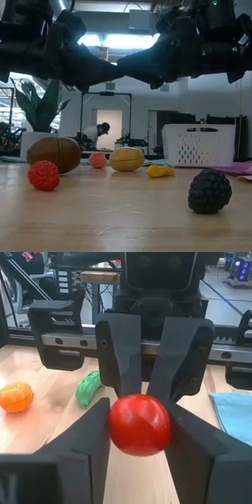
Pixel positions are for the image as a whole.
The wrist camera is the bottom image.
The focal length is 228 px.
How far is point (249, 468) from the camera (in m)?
0.044
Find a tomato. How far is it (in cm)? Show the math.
Pixel: (141, 423)
Opposite edges: (140, 394), (140, 456)
Span in the image = 456 - 394 = 62 px
Actual span ≈ 2.4 cm
Distance = focal length · actual span / span in the image = 228 · 2.4 / 62 = 8.8 cm
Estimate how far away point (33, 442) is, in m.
0.306
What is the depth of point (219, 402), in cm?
38.3
